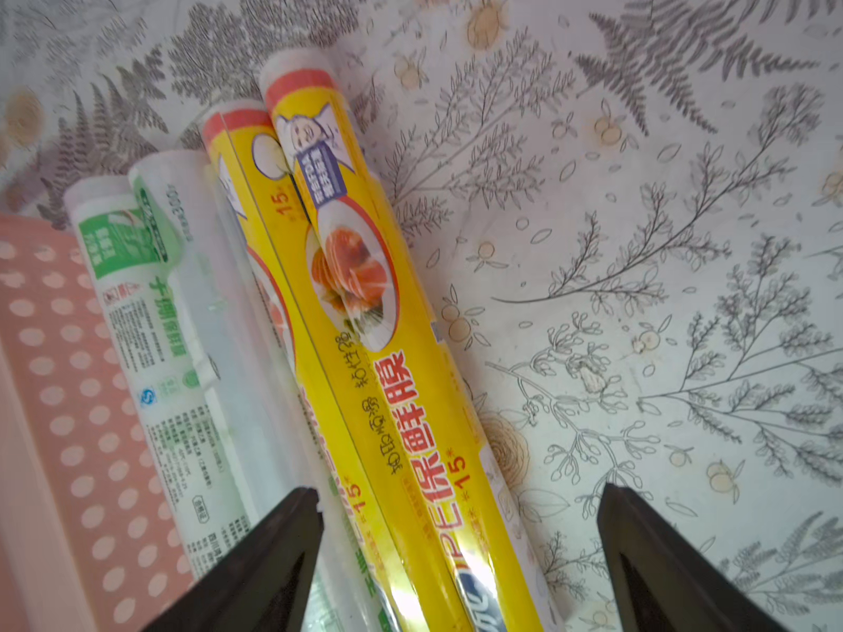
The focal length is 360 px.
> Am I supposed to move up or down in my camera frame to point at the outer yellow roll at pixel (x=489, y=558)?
Down, in the camera frame.
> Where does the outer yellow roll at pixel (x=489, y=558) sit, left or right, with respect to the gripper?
I'd say right.
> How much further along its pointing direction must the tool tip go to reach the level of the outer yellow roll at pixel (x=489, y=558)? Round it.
Around 3 cm forward.
